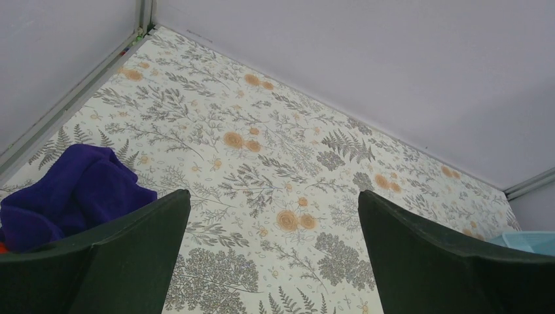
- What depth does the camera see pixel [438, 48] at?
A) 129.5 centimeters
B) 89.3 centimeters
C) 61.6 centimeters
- C) 61.6 centimeters
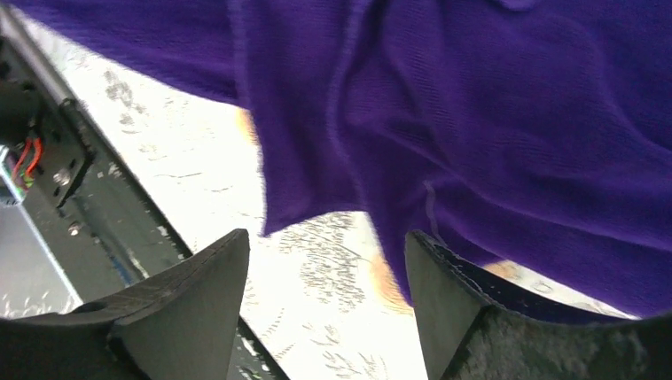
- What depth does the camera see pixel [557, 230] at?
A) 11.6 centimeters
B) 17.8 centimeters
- B) 17.8 centimeters
